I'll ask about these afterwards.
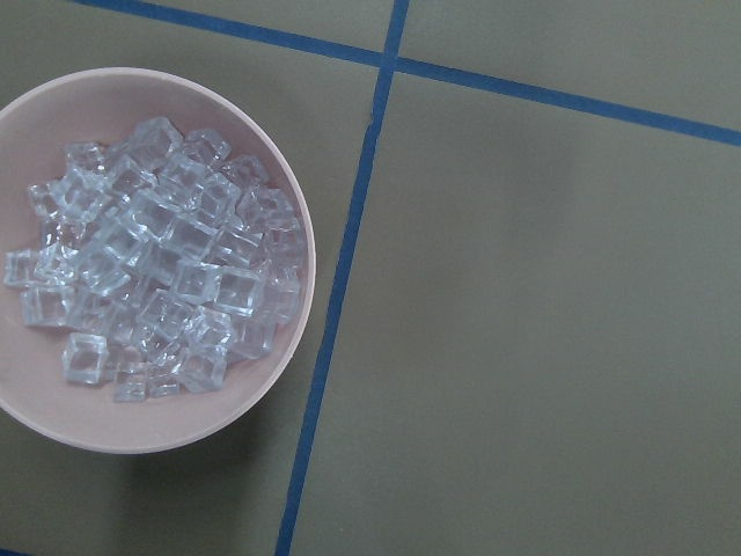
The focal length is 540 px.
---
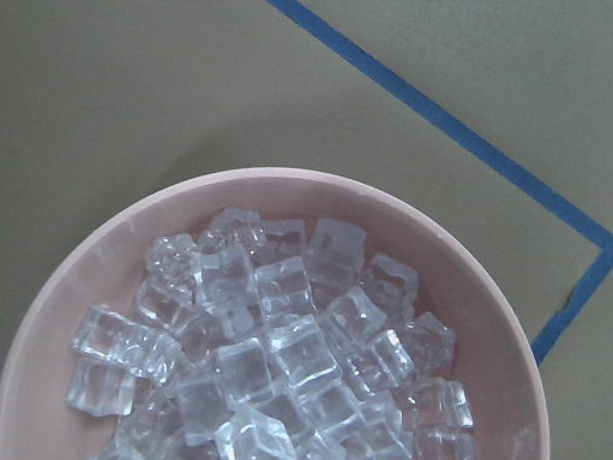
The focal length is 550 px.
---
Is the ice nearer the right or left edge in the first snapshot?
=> Left.
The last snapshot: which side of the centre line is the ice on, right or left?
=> Left.
